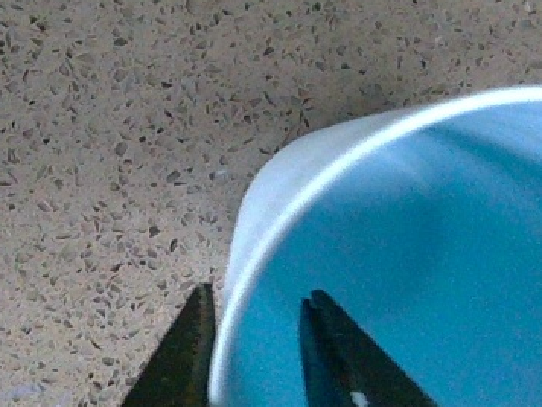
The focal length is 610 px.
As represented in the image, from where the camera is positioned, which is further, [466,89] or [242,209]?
[466,89]

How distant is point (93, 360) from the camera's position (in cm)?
14.9

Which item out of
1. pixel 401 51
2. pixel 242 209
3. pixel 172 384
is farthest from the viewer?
pixel 401 51

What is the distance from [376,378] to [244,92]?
92 mm

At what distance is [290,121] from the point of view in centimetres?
15.6

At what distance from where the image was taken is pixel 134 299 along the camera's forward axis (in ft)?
0.494

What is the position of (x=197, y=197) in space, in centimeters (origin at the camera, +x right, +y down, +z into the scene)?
(-1.9, -0.2, 15.2)

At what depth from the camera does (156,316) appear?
0.498 feet

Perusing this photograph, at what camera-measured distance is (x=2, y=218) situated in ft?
0.469

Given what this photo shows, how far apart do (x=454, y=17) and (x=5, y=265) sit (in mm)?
131

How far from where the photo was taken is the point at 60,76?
0.144 meters

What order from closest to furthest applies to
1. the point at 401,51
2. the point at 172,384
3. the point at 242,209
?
the point at 172,384 → the point at 242,209 → the point at 401,51

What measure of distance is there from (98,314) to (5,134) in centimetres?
5.0

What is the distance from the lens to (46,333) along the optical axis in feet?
0.481

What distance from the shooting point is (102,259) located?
0.148 m

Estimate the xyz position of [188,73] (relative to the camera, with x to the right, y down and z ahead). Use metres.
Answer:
(-0.021, -0.032, 0.150)

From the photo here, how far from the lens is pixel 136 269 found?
15.0 centimetres

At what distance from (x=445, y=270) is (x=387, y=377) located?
79mm

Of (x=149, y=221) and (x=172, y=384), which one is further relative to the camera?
(x=149, y=221)

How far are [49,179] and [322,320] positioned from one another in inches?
3.34

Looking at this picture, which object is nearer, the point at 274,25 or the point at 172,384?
the point at 172,384

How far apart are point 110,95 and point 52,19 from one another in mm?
23

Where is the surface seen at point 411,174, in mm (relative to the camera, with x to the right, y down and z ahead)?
(35, -7, 157)
